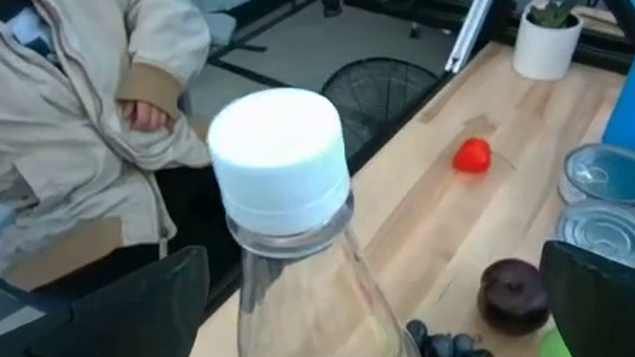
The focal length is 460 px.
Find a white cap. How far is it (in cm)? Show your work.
Location: (277, 142)
Edge pixels: (264, 91), (297, 232)
Size in the image = sqrt((297 - 264)^2 + (232 - 91)^2) = 145 px
Actual size: about 3.4 cm
Depth = focal length * actual size / size in the image = 460 * 3.4 / 145 = 10.8 cm
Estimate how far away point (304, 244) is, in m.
0.108
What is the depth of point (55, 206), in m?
0.676
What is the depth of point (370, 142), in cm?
55.6
